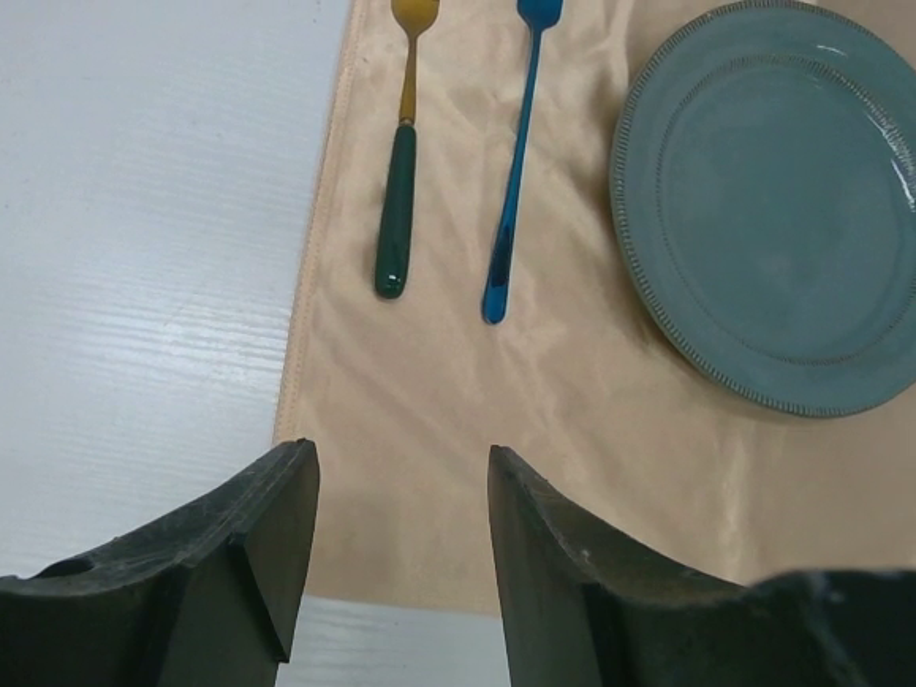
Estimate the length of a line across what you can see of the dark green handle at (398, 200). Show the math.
Actual span ≈ 8.5 cm
Edges: (388, 298), (406, 123)
Span in pixels = √((406 - 388)² + (298 - 123)²) = 176 px
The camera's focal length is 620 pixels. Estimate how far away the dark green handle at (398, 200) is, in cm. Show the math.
Distance from the camera = focal length × actual span / span in pixels = 620 × 8.5 / 176 = 29.9 cm
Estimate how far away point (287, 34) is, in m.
0.289
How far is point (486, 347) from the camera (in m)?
0.293
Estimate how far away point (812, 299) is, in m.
0.325
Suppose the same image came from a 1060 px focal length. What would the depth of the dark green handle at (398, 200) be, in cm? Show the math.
Distance from the camera = focal length × actual span / span in pixels = 1060 × 8.5 / 176 = 51.2 cm
